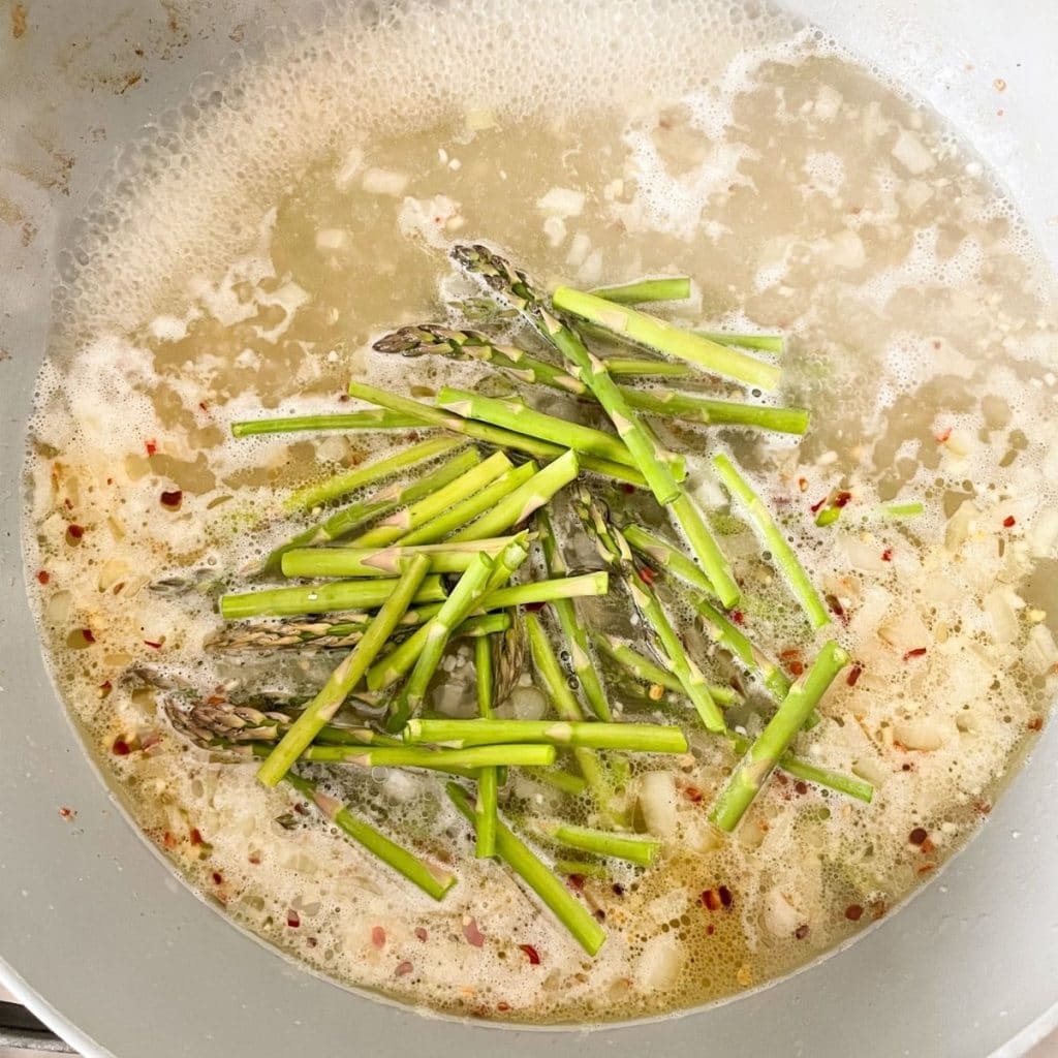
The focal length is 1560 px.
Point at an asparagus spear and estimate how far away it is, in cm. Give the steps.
Position in the image: (339, 630)
Edge pixels: (208, 642), (510, 620)
Size in pixels = √((510 - 208)² + (642 - 620)²) = 303 px
Physical size ≈ 7.2 cm
Distance = focal length · physical size / size in pixels = 1560 · 7.2 / 303 = 37.1 cm
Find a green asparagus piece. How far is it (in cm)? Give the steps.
Position in the image: (489, 433)
Edge pixels: (349, 389), (644, 481)
Size in pixels = √((644 - 349)² + (481 - 389)²) = 309 px
Physical size ≈ 7.4 cm
Distance = focal length · physical size / size in pixels = 1560 · 7.4 / 309 = 37.4 cm
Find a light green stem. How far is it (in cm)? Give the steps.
Position in the image: (344, 676)
Edge pixels: (266, 784), (429, 560)
Size in pixels = √((429 - 266)² + (784 - 560)²) = 277 px
Physical size ≈ 6.4 cm
Distance = focal length · physical size / size in pixels = 1560 · 6.4 / 277 = 36.0 cm
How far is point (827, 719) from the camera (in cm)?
38.4
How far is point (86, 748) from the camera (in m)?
0.39
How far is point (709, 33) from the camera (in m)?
0.40
